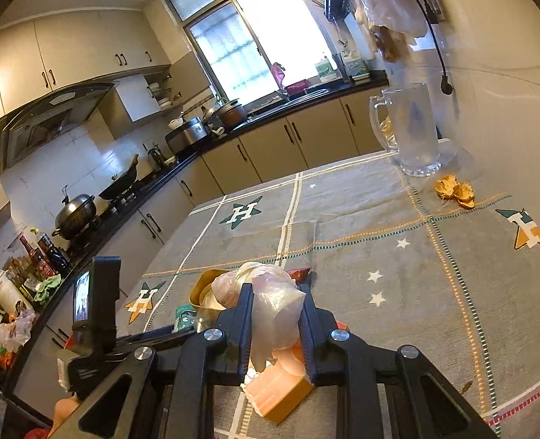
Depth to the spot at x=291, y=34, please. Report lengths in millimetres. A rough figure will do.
1492
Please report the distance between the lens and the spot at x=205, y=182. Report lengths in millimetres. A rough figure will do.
1677
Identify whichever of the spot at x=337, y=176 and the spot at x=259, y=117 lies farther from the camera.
spot at x=259, y=117
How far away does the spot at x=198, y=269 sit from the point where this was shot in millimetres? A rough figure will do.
383
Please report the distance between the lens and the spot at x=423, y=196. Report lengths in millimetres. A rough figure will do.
281
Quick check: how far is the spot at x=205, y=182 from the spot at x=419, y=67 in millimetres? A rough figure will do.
1531
